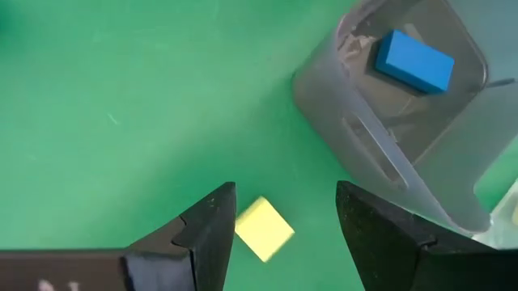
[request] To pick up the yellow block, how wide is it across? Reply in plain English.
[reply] 3.5 cm wide.
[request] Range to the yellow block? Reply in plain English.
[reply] Depth: 17.7 cm.
